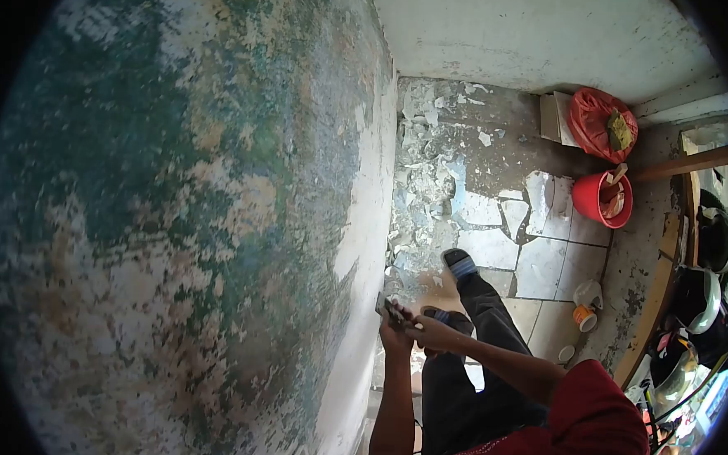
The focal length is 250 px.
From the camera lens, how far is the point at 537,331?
102.4 cm

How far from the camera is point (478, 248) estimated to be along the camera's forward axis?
3.508 feet

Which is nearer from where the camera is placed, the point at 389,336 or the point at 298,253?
the point at 298,253

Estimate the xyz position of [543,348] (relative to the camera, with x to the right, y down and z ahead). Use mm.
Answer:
(981, 651, 1014)

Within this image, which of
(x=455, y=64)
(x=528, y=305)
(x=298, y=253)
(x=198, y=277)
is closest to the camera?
(x=198, y=277)

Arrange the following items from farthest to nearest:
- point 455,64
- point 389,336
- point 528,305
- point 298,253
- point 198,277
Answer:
point 528,305
point 455,64
point 389,336
point 298,253
point 198,277

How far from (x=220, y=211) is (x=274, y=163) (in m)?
0.096

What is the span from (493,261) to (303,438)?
3.385 ft

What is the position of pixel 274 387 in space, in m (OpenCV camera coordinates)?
(-0.134, 0.232, 0.301)

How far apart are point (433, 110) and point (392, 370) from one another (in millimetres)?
1019

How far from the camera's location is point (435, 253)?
112.5 centimetres

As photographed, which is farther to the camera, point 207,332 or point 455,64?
point 455,64

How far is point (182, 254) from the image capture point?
16.1 cm

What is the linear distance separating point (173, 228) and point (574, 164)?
1411mm

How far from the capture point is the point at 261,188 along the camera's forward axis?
10.13 inches

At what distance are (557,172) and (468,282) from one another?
2.298ft

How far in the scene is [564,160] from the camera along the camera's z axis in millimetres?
905

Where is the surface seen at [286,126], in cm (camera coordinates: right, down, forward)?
(-9.5, -12.5, 28.5)

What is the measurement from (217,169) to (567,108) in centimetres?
118.1

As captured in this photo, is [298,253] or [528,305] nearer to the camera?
[298,253]

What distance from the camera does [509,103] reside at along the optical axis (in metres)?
0.919

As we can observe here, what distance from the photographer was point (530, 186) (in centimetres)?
97.8

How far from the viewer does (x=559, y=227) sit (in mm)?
961
